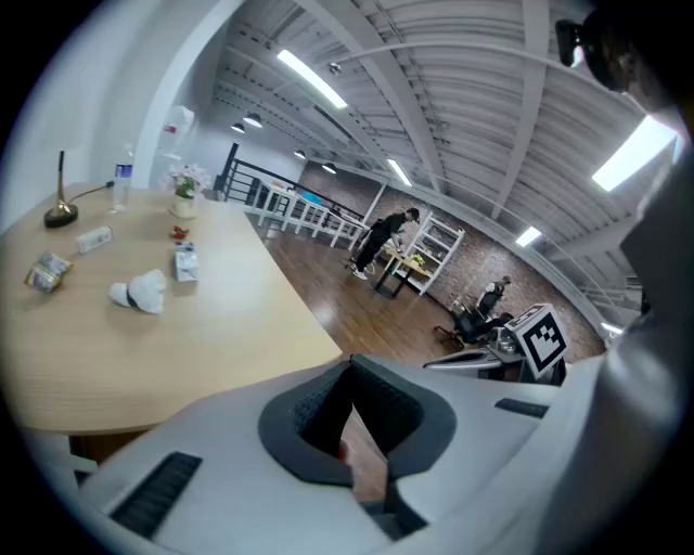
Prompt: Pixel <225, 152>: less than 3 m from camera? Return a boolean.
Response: False

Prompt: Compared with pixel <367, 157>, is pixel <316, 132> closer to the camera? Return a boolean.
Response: True

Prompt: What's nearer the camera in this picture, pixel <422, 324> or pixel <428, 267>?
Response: pixel <422, 324>

